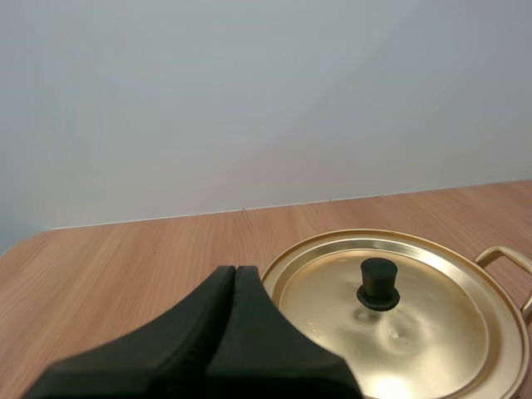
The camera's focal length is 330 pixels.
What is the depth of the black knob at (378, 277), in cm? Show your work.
Real span ≈ 3.4 cm
Edge pixels: (378, 258), (378, 311)
Apparent span = 311 − 258 = 53 px
Depth = focal length × real span / apparent span = 330 × 3.4 / 53 = 21.2 cm
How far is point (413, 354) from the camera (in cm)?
18.4
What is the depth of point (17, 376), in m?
0.27
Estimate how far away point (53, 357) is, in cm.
28.0
